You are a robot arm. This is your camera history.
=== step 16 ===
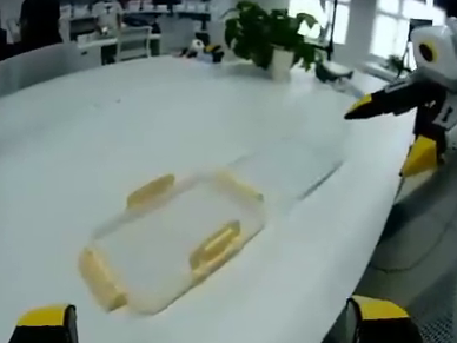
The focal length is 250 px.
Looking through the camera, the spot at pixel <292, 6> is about 436.9 cm away.
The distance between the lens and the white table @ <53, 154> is 35.4 cm.
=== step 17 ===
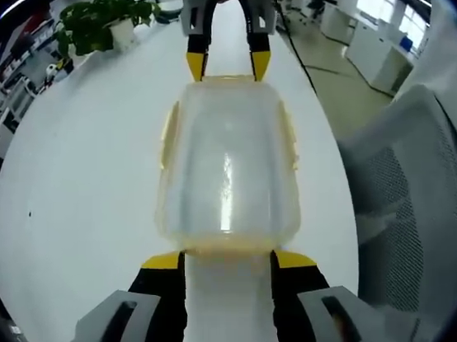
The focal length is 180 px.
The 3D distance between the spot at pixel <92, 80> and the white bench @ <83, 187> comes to 36.3 cm.
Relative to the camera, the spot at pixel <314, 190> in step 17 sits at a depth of 20.3 cm.
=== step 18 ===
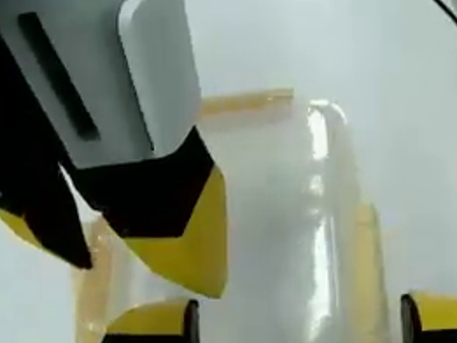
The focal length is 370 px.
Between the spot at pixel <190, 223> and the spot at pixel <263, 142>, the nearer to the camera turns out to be the spot at pixel <190, 223>.
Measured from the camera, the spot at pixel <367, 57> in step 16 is 398.0 cm away.
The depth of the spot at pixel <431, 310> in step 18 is 8.4 cm.
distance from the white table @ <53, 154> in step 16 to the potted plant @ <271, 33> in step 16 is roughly 75.0 cm
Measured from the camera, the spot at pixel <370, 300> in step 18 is 18.0 cm away.
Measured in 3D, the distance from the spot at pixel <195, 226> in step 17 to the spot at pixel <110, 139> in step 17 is 20.5 cm.
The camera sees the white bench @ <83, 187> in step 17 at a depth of 20.6 cm.
